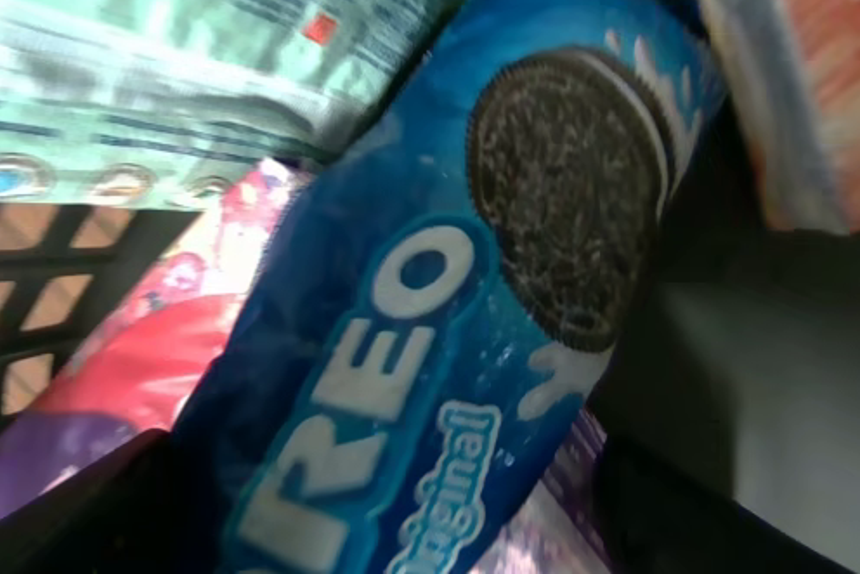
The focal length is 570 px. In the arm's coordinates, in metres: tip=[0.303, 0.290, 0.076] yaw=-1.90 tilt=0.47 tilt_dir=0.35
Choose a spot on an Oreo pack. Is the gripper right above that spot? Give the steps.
Oreo pack: pixel (396, 349)
Going straight down, the gripper lands at: (376, 462)
Error right in the image ≈ 0.006 m
Error up in the image ≈ 0.023 m
Image right, in the arm's axes = (cos(yaw), sin(yaw)) = (cos(-1.90), sin(-1.90)) = (-0.323, -0.946)
Image up, in the arm's axes = (-sin(yaw), cos(yaw)) = (0.946, -0.323)
Move = error right × image right + error up × image up = 0.006 × (-0.323, -0.946) + 0.023 × (0.946, -0.323) = (0.020, -0.013) m
Target = tip + move = (0.303, 0.290) + (0.020, -0.013) = (0.323, 0.277) m
Length of the move = √(0.020² + (-0.013)²) = 0.024 m
Lined up (within 0.02 m)? 0.024 ≥ 0.02, so no
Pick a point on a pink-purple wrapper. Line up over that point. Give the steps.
Pink-purple wrapper: pixel (120, 382)
Going straight down, the gripper lands at: (376, 462)
Error right in the image ≈ -0.060 m
Error up in the image ≈ 0.006 m
Image right, in the arm's axes = (cos(yaw), sin(yaw)) = (cos(-1.90), sin(-1.90)) = (-0.323, -0.946)
Image up, in the arm's axes = (-sin(yaw), cos(yaw)) = (0.946, -0.323)
Move = error right × image right + error up × image up = -0.060 × (-0.323, -0.946) + 0.006 × (0.946, -0.323) = (0.025, 0.055) m
Target = tip + move = (0.303, 0.290) + (0.025, 0.055) = (0.328, 0.345) m
Length of the move = √(0.025² + 0.055²) = 0.060 m
Already lined up (within 0.02 m)? 0.060 ≥ 0.02, so no
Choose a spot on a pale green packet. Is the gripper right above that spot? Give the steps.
Pale green packet: pixel (136, 54)
Going straight down, the gripper lands at: (376, 462)
Error right in the image ≈ -0.031 m
Error up in the image ≈ 0.065 m
Image right, in the arm's axes = (cos(yaw), sin(yaw)) = (cos(-1.90), sin(-1.90)) = (-0.323, -0.946)
Image up, in the arm's axes = (-sin(yaw), cos(yaw)) = (0.946, -0.323)
Move = error right × image right + error up × image up = -0.031 × (-0.323, -0.946) + 0.065 × (0.946, -0.323) = (0.072, 0.008) m
Target = tip + move = (0.303, 0.290) + (0.072, 0.008) = (0.375, 0.298) m
Length of the move = √(0.072² + 0.008²) = 0.072 m
Lined up (within 0.02 m)? 0.072 ≥ 0.02, so no
